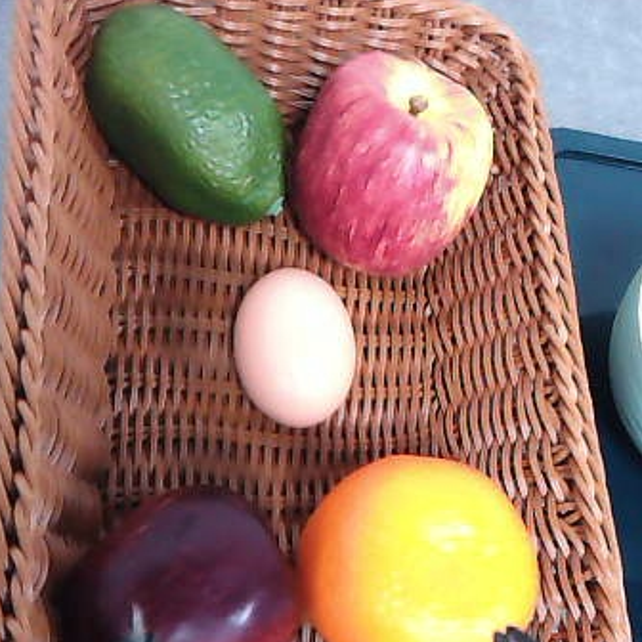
To list the green avocado after the red apple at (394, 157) when naming things across the image from one edge to the other, which edge, right or left, do you begin at? right
In the camera image, is it false that the green avocado isn't on the red apple's right? no
Which half of the photo, right or left, would you crop off to get rid of the part of the basket at (119, 400)? left
Would the basket at (119, 400) appear on the right or left if this photo were shown unmirrored? left
